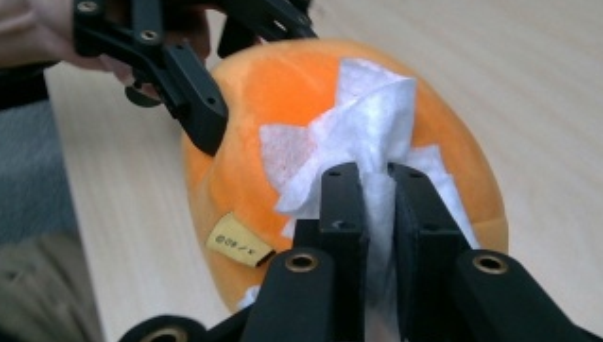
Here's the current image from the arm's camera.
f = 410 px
<question>What's the camera-distance offset of the spot at (322, 59) beyond the small yellow tag @ (239, 240) in centimeters? Just the number.</question>
<answer>4.6</answer>
<question>the camera and the spot at (25, 157) more than 60 centimeters apart?</question>
<answer>Yes.</answer>
<question>what is distance of the wipe @ (375, 114) to the camera
[centimeters] Just the number.</question>
<answer>10.3</answer>
<question>What's the spatial distance between the wipe @ (375, 114) and the spot at (496, 16) in centimeters? Just the number.</question>
<answer>34.7</answer>
